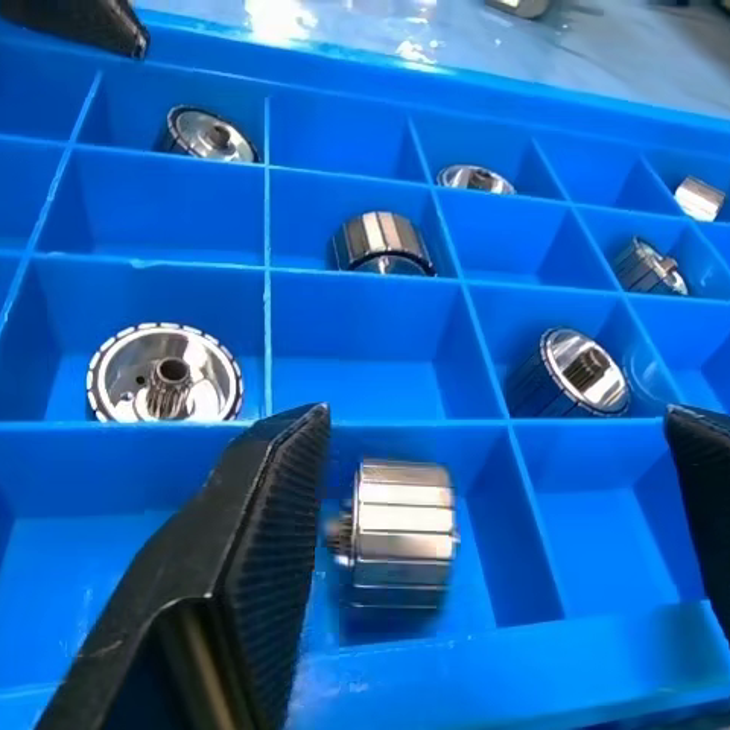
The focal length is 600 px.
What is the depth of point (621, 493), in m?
0.18
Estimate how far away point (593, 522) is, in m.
0.17
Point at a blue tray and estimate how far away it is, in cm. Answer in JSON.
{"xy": [577, 622], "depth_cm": 9.7}
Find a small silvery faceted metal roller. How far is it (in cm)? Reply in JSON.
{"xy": [569, 376], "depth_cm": 17.5}
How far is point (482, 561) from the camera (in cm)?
15.1
